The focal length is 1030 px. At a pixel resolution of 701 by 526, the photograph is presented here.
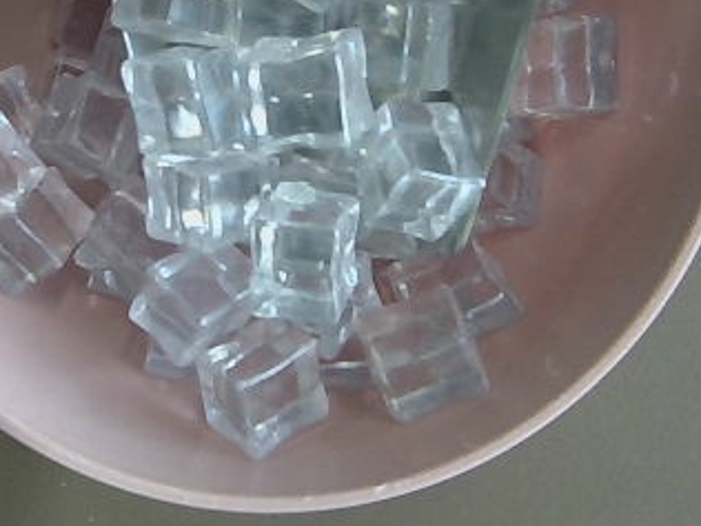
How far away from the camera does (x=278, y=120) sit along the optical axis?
0.220 metres

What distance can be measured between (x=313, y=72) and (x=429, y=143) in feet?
0.100

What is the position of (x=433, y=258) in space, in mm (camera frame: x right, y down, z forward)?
(19, -1, 248)

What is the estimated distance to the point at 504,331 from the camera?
26.1 cm

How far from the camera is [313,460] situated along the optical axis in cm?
24.1

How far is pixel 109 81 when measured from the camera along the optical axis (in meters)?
0.249

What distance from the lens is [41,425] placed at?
0.732 ft

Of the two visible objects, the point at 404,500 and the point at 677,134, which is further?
the point at 404,500

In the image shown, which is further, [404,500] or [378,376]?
[404,500]

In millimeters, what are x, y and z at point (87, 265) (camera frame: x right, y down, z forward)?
(-67, 1, 259)

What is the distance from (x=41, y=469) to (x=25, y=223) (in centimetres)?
10.7

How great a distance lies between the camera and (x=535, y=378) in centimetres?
24.1

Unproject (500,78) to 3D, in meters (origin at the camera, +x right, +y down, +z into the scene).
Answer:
(0.032, -0.039, 0.221)

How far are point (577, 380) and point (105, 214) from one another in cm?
11.6

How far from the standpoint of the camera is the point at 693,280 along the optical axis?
0.333 metres

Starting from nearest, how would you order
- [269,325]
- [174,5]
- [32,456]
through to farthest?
1. [174,5]
2. [269,325]
3. [32,456]

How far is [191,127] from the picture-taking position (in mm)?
223

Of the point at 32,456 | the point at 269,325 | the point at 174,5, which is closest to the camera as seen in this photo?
the point at 174,5

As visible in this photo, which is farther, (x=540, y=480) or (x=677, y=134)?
(x=540, y=480)

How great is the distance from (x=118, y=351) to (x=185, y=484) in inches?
2.11

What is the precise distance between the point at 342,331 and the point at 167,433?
48 mm

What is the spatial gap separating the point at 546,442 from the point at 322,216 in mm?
145

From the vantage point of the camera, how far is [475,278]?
25.6 cm
